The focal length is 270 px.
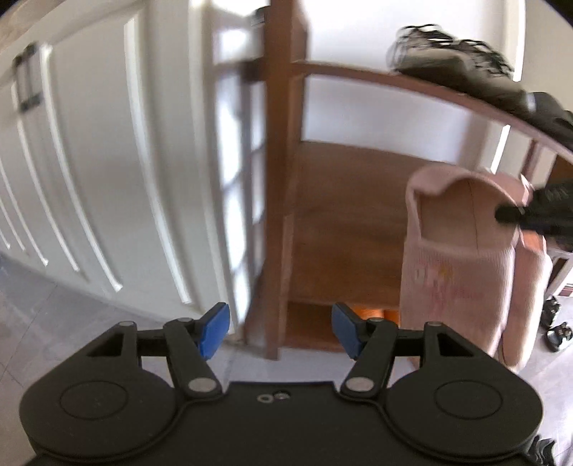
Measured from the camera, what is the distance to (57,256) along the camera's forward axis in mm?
602

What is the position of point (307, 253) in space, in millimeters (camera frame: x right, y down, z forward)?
(44, 13, 536)

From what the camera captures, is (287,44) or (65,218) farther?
(65,218)

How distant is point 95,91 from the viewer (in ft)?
0.90

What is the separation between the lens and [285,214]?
0.37m

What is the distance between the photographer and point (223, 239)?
0.43 meters

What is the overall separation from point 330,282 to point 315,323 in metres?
0.18

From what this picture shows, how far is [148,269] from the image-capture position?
1.663 ft

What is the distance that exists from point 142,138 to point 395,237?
549mm

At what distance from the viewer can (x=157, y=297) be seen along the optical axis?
570 millimetres

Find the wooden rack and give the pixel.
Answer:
(343, 222)

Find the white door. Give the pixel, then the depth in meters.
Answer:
[107, 161], 0.357 meters

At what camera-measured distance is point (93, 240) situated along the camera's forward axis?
0.49m

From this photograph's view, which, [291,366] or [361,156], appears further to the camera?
[291,366]

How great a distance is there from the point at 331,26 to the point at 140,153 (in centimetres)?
49.5

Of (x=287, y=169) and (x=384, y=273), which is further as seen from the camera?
(x=384, y=273)

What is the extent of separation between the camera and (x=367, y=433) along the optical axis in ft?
0.15

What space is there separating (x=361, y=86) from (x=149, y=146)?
1.660ft

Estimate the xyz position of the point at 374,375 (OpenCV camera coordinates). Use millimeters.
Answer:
(24, 35, 64)
